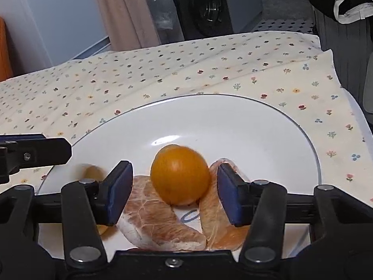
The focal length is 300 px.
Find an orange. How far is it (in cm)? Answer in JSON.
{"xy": [180, 174], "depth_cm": 17.1}
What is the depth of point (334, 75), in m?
0.302
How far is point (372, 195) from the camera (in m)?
0.165
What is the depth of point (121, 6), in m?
1.303
